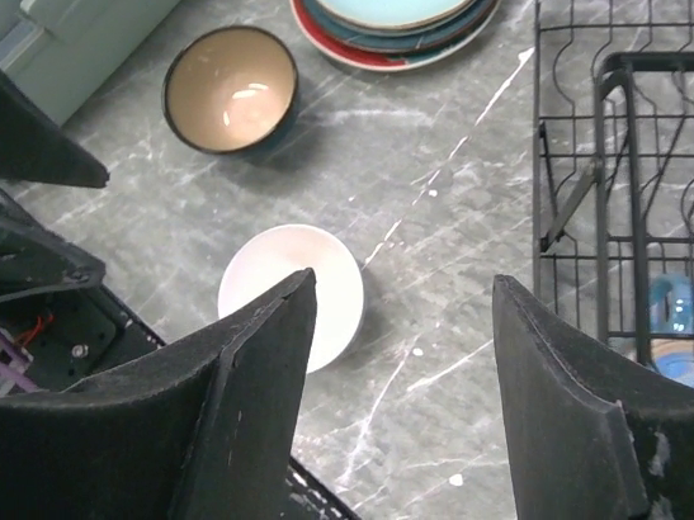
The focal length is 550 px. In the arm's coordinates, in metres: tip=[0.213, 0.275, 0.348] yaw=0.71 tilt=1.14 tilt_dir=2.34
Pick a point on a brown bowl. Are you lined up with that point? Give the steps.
Brown bowl: pixel (231, 76)
Going straight down, the gripper lands at: (467, 337)
Error right in the picture: about -0.218 m
Error up in the picture: about 0.240 m
Picture right, in the arm's axes = (cos(yaw), sin(yaw)) = (cos(0.71), sin(0.71)) = (0.758, 0.652)
Picture up, in the arm's axes = (-sin(yaw), cos(yaw)) = (-0.652, 0.758)
Move = error right * picture right + error up * picture up = -0.218 * (0.758, 0.652) + 0.240 * (-0.652, 0.758) = (-0.322, 0.040) m
New position = tip + move = (0.213, 0.275) + (-0.322, 0.040) = (-0.109, 0.315) m
Distance to move = sqrt((-0.322)^2 + 0.040^2) = 0.324 m
Lined up (within 0.02 m)? 0.324 >= 0.02, so no
